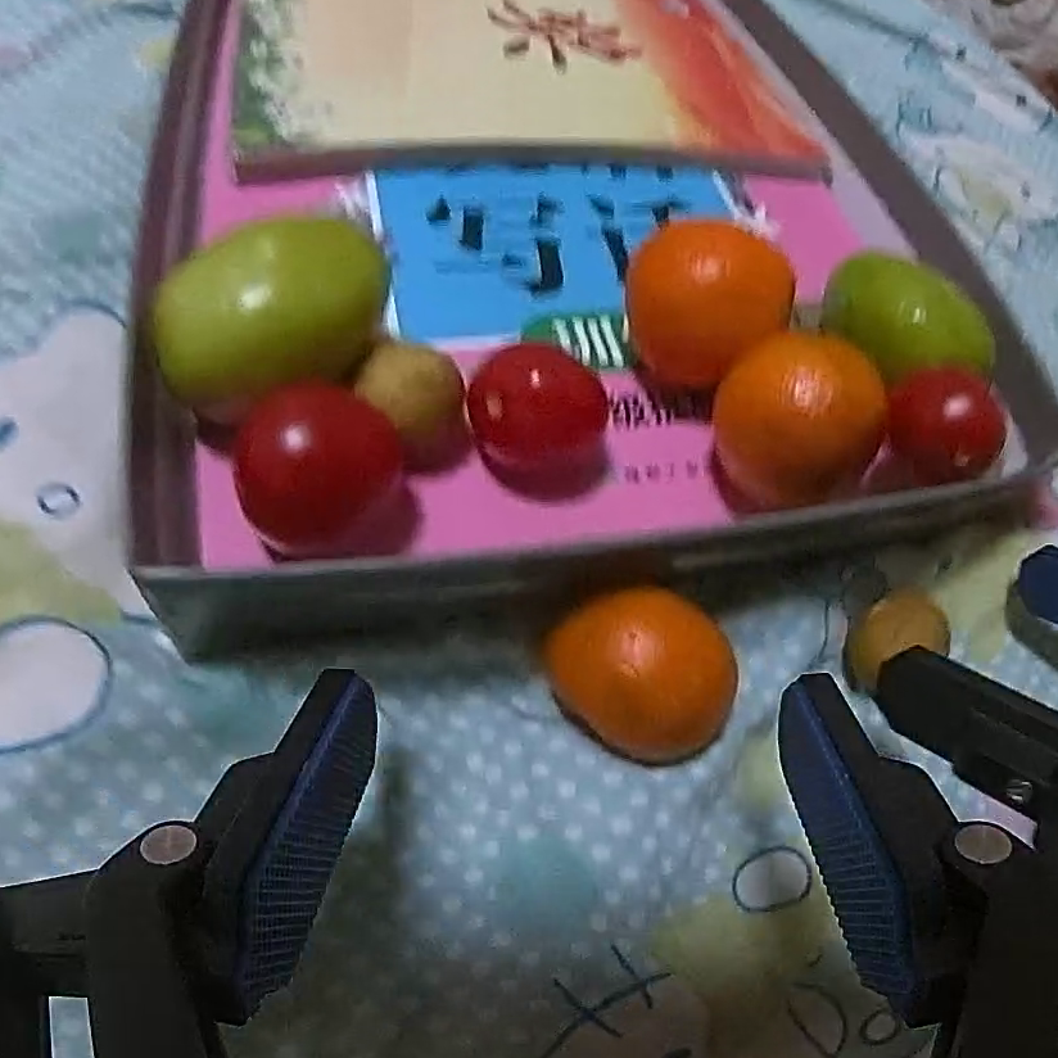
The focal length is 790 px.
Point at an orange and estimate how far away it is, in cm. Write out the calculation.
Location: (641, 670)
Endpoints: (588, 735), (702, 609)
Size in pixels = √((702 − 588)² + (735 − 609)²) = 170 px
Actual size ≈ 3.2 cm
Distance = focal length × actual size ÷ size in pixels = 790 × 3.2 ÷ 170 = 14.9 cm
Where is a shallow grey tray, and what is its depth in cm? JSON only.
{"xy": [473, 582], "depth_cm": 13.4}
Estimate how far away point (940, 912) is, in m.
0.07
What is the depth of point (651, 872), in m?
0.14
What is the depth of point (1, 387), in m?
0.14
